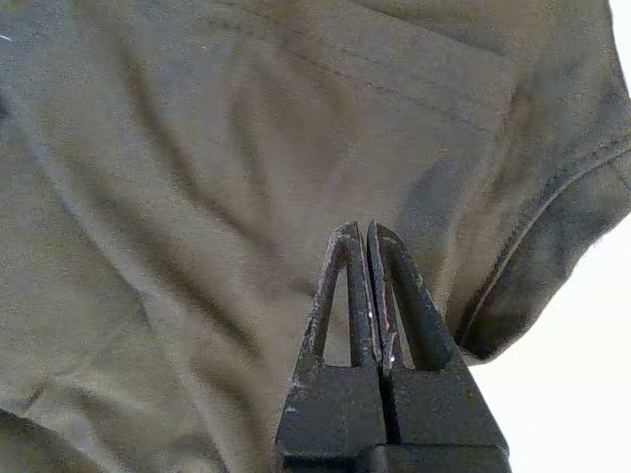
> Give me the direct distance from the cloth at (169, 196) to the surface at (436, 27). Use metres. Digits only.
0.106
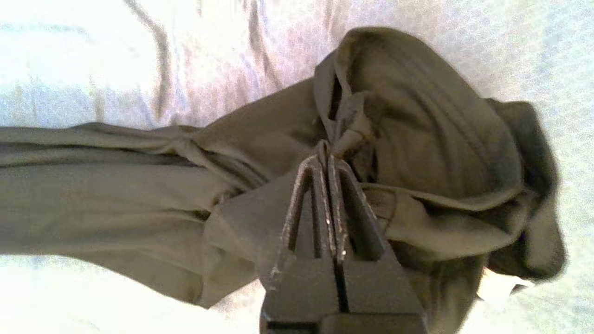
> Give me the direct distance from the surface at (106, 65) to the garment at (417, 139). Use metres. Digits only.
0.256
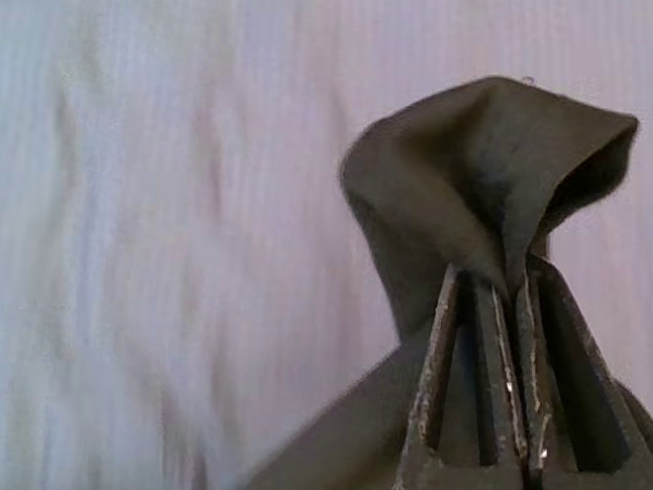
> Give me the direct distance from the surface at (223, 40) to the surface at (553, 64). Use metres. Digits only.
0.166
